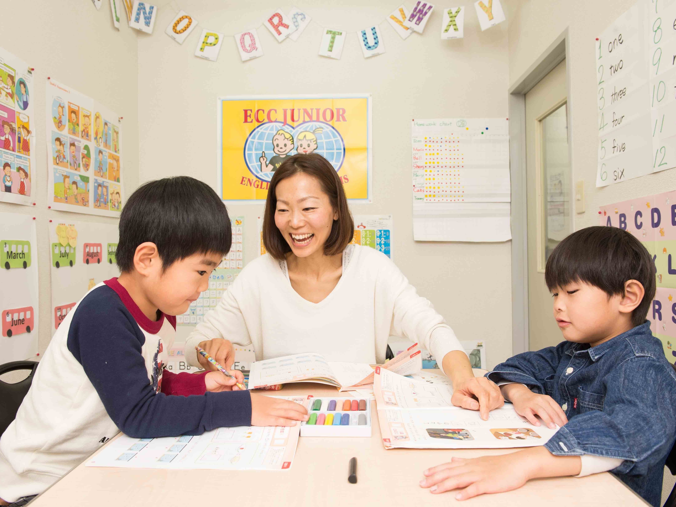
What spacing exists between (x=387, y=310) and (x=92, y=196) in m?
1.35

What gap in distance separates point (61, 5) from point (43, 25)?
164 millimetres

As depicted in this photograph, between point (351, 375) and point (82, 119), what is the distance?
157cm

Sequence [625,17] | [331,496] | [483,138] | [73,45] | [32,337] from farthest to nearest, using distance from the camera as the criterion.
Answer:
[483,138]
[73,45]
[32,337]
[625,17]
[331,496]

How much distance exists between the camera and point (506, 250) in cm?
234

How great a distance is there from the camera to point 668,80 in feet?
3.64

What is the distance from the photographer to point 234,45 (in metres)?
2.38

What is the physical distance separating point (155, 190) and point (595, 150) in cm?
136

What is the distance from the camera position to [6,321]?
140cm

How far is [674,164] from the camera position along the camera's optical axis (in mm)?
1094

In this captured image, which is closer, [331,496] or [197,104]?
[331,496]

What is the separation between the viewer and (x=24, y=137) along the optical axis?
151 centimetres

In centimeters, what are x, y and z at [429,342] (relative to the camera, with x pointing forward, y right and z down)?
(115, 23, 22)

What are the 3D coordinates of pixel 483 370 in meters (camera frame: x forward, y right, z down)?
(1.19, 0.38, 0.30)

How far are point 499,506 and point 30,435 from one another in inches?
28.4

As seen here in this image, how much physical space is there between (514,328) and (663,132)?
137 centimetres

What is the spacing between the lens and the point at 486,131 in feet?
7.64

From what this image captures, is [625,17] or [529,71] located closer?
[625,17]

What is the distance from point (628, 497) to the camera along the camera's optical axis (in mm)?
540

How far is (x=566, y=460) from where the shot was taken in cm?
59

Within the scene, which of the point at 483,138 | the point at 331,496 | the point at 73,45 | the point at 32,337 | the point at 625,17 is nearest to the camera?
the point at 331,496

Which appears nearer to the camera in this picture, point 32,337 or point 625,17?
point 625,17

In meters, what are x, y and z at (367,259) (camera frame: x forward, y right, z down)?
(1.42, 0.09, 0.02)
